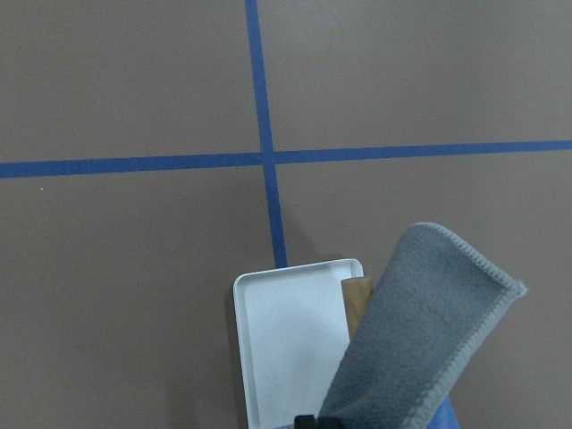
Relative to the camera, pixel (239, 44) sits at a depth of 32.7 cm.
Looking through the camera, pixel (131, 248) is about 28.9 cm away.
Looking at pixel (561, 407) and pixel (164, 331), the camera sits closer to pixel (164, 331).
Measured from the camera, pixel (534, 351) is 40.5 cm away.
